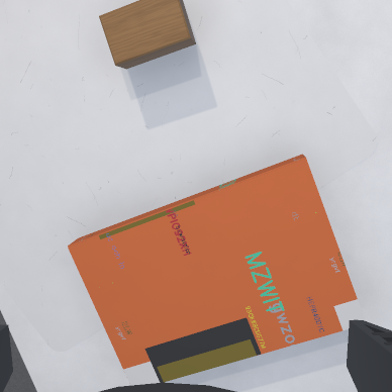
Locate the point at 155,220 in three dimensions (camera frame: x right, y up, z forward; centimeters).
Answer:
(-3.3, -2.0, 35.4)

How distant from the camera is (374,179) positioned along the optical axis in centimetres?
34.8

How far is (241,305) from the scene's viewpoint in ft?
1.175

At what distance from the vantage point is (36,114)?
0.374 metres

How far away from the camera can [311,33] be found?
0.333 meters

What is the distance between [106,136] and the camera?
0.370 m

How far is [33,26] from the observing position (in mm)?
359

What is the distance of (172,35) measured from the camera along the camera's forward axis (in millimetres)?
315

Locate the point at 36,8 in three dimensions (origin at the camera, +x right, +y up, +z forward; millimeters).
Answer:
(-131, 154, 356)

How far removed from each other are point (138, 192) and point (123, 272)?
6.9 cm

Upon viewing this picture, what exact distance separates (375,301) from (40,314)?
30.5cm

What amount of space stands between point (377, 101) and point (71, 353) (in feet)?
1.158

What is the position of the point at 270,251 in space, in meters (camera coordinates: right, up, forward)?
(0.060, -0.045, 0.346)

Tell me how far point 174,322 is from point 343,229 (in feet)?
0.530

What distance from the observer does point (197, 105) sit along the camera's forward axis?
35.4cm

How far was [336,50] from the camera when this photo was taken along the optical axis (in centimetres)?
33.3
